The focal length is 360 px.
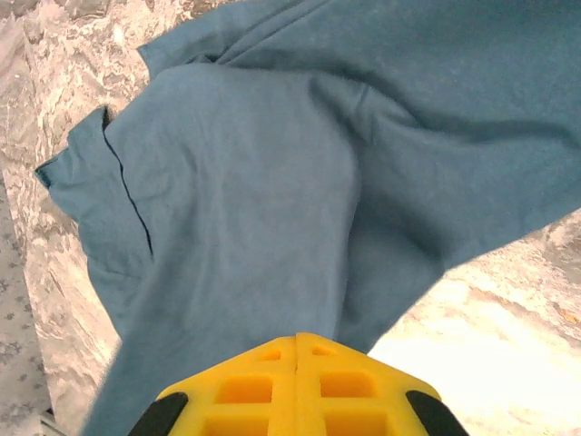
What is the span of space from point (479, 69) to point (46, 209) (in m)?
0.552

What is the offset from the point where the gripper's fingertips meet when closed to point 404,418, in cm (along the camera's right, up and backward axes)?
(1.7, 0.4, 3.8)

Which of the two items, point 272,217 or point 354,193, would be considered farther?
point 272,217

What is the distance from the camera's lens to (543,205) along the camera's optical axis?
0.612 feet

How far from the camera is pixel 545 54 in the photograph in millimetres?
176

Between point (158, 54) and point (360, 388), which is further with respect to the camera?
point (158, 54)

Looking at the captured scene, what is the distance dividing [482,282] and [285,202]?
14.0cm

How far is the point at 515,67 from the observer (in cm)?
18.4

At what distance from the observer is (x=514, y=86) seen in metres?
0.185

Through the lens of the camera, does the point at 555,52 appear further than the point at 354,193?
No

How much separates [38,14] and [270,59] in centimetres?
36.1

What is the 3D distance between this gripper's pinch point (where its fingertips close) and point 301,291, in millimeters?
170

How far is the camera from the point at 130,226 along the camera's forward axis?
39.1cm

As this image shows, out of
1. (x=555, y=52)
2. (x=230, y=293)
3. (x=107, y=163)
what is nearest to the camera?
(x=555, y=52)

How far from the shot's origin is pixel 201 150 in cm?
30.0

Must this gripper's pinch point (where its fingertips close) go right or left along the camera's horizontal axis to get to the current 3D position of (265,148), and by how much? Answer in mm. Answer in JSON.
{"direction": "left", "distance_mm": 21}

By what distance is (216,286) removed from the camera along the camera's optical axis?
12.46 inches

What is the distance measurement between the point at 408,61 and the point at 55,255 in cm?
52.8

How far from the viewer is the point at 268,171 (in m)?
0.268

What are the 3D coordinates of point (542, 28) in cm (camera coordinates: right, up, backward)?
(12.5, 9.5, -17.5)

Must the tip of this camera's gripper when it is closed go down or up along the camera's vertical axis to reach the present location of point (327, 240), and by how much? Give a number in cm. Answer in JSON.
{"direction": "up", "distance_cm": 2.0}

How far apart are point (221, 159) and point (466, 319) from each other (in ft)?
0.696

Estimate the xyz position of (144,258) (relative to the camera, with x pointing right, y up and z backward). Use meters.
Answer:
(-0.161, -0.044, -0.387)

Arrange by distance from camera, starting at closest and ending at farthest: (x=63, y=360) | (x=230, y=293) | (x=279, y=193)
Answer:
1. (x=279, y=193)
2. (x=230, y=293)
3. (x=63, y=360)

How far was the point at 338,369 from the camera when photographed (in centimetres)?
7.2

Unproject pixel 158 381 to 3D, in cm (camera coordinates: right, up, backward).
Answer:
(-13.4, -16.3, -35.3)

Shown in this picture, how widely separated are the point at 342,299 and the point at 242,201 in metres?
0.111
